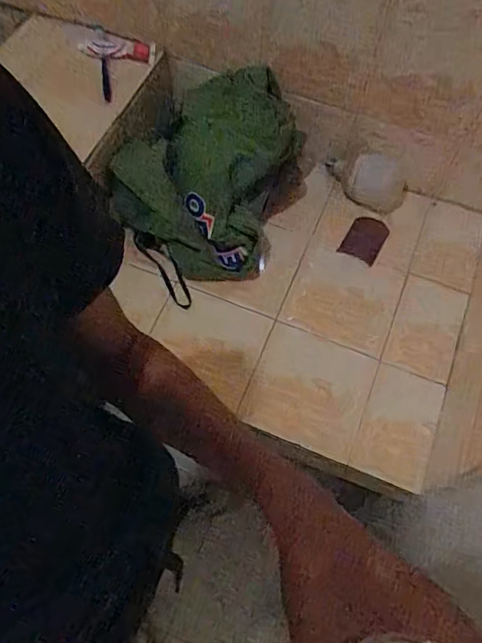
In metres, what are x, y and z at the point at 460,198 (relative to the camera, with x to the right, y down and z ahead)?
(0.436, -0.244, 1.007)

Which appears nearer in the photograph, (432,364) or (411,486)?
(411,486)

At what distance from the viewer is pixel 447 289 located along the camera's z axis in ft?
3.179

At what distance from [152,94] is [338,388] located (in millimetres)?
661

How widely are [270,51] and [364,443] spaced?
2.415 ft

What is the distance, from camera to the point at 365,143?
100.4 centimetres

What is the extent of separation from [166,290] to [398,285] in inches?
17.54

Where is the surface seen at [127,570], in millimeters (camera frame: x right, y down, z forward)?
(-107, 235, 479)

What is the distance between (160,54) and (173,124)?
147mm

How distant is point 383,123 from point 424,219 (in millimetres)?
208

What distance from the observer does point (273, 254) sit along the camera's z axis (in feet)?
3.229

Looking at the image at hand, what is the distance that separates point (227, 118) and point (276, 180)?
149 mm

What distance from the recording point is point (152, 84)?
3.230ft

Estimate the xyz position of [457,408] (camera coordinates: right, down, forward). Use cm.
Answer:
(36.1, 14.5, 84.5)

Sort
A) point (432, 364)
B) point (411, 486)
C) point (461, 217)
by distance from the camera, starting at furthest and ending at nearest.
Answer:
point (461, 217) > point (432, 364) > point (411, 486)

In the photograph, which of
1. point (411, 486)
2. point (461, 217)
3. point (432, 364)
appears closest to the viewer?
point (411, 486)

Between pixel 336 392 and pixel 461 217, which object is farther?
pixel 461 217

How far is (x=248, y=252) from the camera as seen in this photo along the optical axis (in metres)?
0.930

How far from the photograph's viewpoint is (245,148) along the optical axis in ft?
3.071

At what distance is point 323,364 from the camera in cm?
90.6

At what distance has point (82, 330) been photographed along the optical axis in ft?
1.489

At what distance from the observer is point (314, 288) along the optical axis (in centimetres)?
96.4

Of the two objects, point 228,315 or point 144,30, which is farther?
point 144,30
